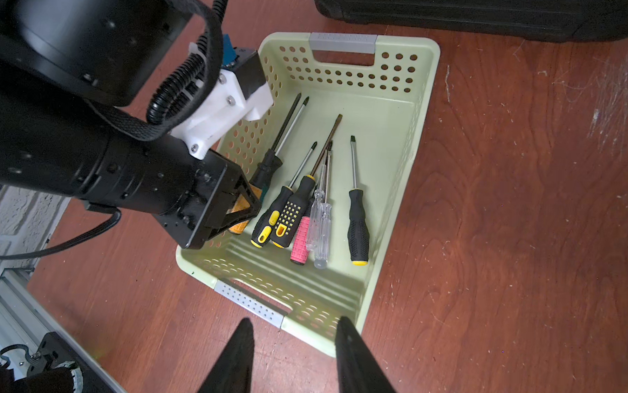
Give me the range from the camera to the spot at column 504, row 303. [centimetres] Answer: 24.6 cm
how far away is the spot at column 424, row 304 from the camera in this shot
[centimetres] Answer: 26.1 cm
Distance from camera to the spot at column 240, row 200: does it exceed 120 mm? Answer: yes
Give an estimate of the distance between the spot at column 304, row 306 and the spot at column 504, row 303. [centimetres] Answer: 19.9 cm
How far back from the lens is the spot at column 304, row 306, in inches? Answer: 10.1 in
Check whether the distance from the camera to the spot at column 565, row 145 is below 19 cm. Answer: no
